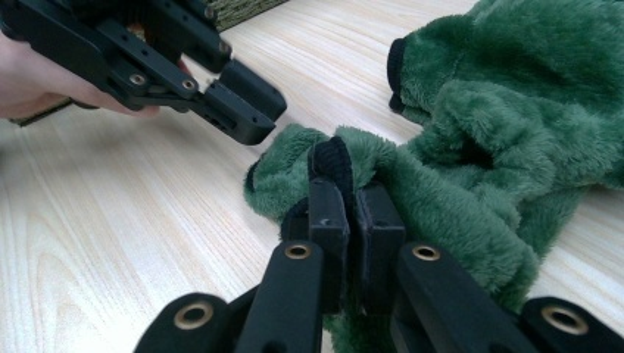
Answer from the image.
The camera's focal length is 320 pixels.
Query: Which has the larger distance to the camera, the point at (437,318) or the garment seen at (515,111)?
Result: the garment seen at (515,111)
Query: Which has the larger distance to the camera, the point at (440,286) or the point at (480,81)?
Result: the point at (480,81)
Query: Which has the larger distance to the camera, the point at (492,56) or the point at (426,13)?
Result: the point at (426,13)
